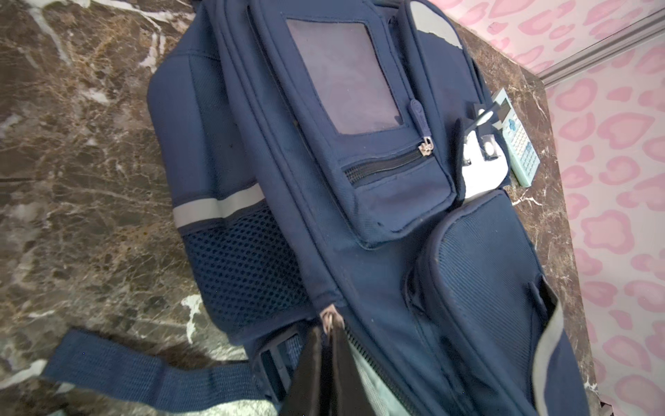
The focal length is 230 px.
Q1. How far does the point at (315, 133) lie from the point of view of this shot? No need to be exact.
A1. About 13 cm from the camera.

Q2. From the camera's viewpoint, is the point at (344, 52) closer in than the point at (354, 164)? Write 1 for yes and 0 for no.
A2. 0

Q3. Does the camera see the point at (600, 60) from a shorter distance than the point at (135, 270)? Write 1 for yes and 0 for no.
A3. 0

Q4. what is distance of the point at (212, 73) to the camera
No need to be exact.
A4. Roughly 14 cm.

Q5. How far are the point at (315, 133) and the point at (354, 164) from each other? No need to be exact.
A5. It's about 3 cm.

Q6. Need depth of the point at (225, 100) from the camera. No need to be exact.
A6. Approximately 14 cm.

